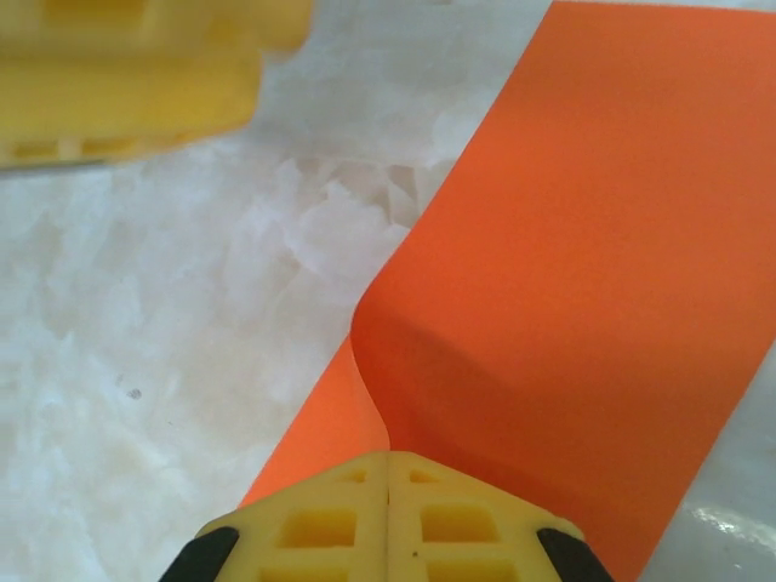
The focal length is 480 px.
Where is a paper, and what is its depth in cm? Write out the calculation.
Pixel: (582, 241)
Edge pixels: (425, 212), (740, 398)
Span in the image = sqrt((740 - 425)^2 + (398 - 212)^2) = 366 px
True span ≈ 9.4 cm
Depth = focal length * true span / span in the image = 480 * 9.4 / 366 = 12.3 cm
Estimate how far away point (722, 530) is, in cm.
10.5
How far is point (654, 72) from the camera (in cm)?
13.1
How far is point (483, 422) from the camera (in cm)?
12.7
